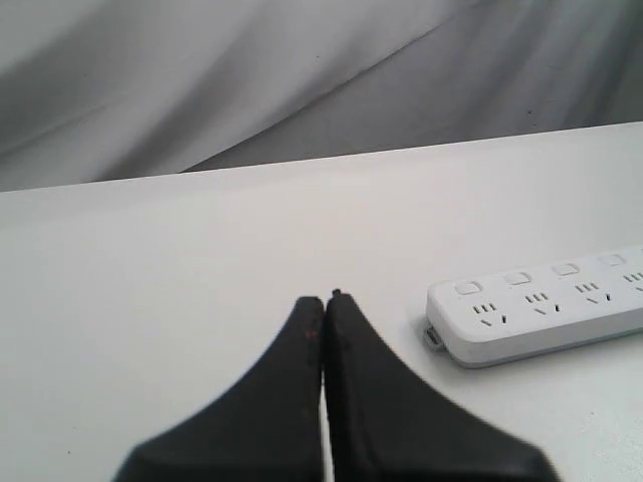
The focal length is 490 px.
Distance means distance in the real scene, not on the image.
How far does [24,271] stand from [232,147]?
58.4cm

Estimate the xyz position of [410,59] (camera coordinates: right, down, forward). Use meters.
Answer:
(0.189, -0.332, 1.038)

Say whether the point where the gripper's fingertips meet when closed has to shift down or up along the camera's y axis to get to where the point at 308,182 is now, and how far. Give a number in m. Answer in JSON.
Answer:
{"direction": "up", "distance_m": 0.079}

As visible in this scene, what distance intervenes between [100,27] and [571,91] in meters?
0.999

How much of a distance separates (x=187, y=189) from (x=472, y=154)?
38.2cm

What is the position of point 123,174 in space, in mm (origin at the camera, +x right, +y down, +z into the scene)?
(-396, -90, 1002)

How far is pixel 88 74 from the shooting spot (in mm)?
894

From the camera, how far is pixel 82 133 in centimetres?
94.3

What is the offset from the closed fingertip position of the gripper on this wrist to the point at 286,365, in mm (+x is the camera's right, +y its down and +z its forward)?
(-7, -7, -36)

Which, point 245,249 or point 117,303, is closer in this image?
point 117,303

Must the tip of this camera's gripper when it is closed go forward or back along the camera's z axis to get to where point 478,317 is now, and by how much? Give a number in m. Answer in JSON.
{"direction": "forward", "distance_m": 0.226}

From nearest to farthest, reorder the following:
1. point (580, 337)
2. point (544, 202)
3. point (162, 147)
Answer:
point (580, 337) < point (544, 202) < point (162, 147)

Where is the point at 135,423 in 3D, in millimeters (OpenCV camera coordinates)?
(-122, 136, 331)

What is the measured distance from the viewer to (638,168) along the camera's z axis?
60.3 centimetres

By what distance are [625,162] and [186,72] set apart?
73.1 centimetres

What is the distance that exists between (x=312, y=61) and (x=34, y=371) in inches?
30.28

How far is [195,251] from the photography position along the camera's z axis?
0.508 m

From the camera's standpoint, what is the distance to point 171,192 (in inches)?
24.91

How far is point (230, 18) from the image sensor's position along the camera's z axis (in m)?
0.903

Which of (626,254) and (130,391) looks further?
(626,254)

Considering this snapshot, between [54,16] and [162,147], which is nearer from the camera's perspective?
[54,16]

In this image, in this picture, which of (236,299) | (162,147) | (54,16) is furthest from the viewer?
(162,147)

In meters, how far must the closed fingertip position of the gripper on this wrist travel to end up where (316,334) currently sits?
0.024

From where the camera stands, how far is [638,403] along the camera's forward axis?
1.046 ft

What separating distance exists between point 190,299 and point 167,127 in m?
0.620

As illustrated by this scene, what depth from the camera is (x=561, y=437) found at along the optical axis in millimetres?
302

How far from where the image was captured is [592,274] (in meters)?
0.384
